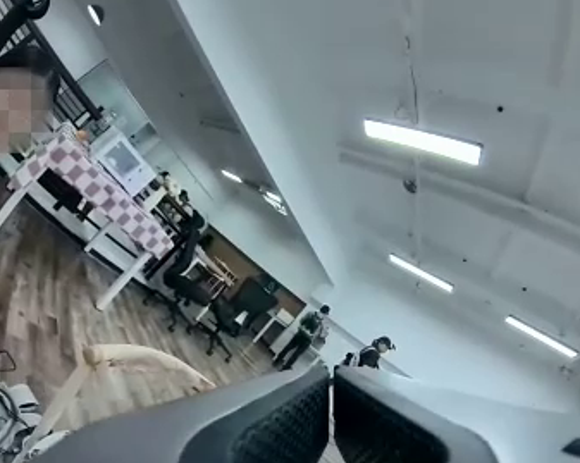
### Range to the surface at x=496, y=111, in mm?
2196 mm.

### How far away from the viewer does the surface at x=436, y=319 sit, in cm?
470.7 cm.

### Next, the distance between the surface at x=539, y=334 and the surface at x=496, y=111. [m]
3.464 m.

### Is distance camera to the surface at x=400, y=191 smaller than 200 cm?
No.

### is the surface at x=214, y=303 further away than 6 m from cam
No.

